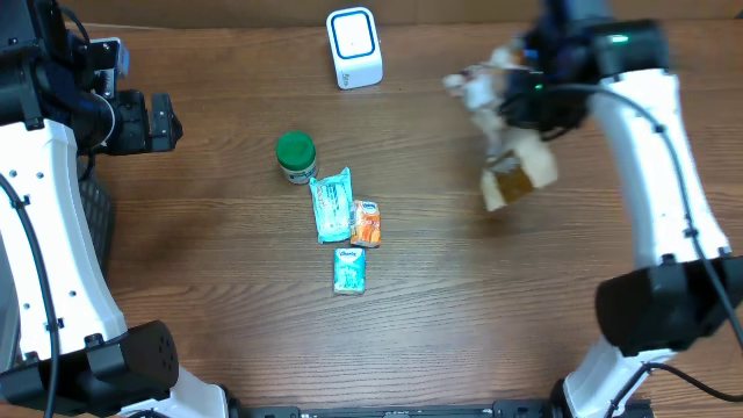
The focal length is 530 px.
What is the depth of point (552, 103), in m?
0.62
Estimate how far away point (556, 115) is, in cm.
64.7
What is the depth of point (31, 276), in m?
0.39
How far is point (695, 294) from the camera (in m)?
0.48
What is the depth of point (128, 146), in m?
0.58
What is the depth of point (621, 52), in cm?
48.8
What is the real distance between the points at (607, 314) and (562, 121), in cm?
26.9
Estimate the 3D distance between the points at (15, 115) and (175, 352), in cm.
24.9
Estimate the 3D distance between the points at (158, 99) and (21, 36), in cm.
16.3
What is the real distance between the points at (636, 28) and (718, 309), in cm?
26.4
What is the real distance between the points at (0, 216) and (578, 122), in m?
0.62
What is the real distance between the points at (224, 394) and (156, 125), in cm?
35.0
